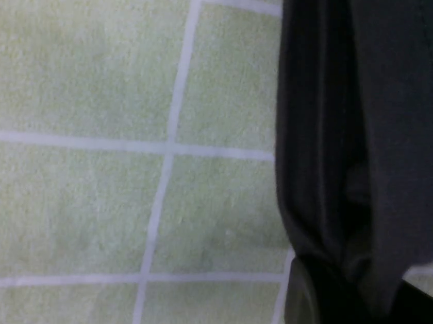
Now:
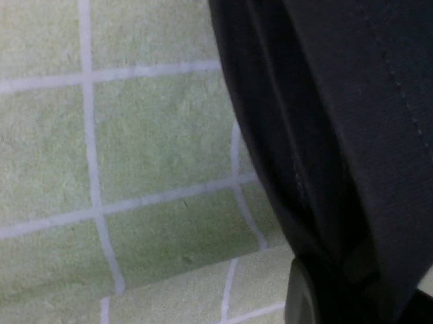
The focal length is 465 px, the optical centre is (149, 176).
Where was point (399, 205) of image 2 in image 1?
moved
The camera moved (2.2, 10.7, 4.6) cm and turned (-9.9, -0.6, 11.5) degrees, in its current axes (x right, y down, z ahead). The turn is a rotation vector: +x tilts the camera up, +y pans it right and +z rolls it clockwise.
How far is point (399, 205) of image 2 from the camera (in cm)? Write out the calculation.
In image 1: it moved, so can't triangulate
Depth ≈ 10.1 cm
